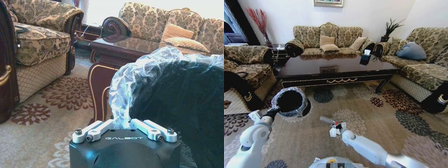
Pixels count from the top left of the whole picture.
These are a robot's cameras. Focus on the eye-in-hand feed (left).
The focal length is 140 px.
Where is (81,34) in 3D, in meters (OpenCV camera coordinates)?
(-0.427, -0.708, 1.894)

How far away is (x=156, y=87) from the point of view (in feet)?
0.768

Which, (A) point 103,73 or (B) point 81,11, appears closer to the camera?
(A) point 103,73

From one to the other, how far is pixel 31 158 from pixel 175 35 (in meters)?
2.258

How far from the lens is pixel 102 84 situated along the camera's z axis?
0.685 meters

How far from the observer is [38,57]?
2.721 feet

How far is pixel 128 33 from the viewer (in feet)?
5.838

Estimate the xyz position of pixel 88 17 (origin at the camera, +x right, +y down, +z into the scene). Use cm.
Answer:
(-45.5, -128.1, 256.3)

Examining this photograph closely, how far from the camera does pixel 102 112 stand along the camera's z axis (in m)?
0.757

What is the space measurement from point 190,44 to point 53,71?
158.2cm

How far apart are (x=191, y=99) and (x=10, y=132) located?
33.15 inches

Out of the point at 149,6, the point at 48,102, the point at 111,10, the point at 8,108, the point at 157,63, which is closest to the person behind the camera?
the point at 157,63

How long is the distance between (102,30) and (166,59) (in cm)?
171.8

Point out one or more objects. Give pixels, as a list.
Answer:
- bin (125,126)

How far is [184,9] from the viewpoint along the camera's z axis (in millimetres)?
2195

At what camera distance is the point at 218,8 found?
7.335 feet

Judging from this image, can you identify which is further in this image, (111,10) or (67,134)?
(111,10)

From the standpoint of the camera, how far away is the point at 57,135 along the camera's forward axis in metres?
0.743
